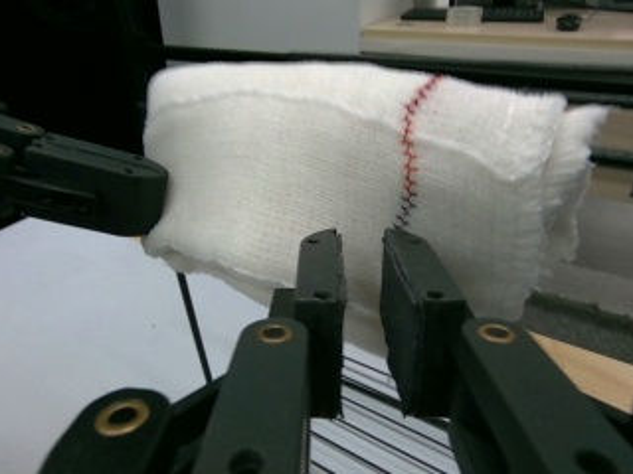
Q1. Point x=359, y=415 — depth?
A1. 34 cm.

Q2. What's the distance from my viewpoint to point x=339, y=42?
A2. 134 cm.

Q3. Could you work out the distance between point x=339, y=42 and point x=91, y=188?
A3. 135 cm.

Q4. Looking at this photo, what's the depth of point x=50, y=415?
A4. 36 cm.

Q5. So how far away from us is point x=548, y=32 in this picture?
A5. 112 cm.

Q6. From the camera, how far is point x=91, y=188?
A6. 14 cm.

